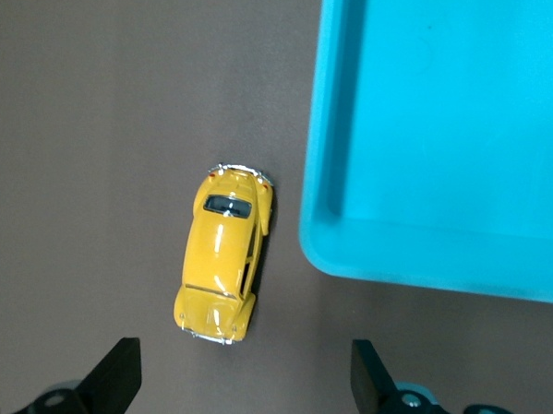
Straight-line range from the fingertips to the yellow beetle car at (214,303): 4.6 cm.
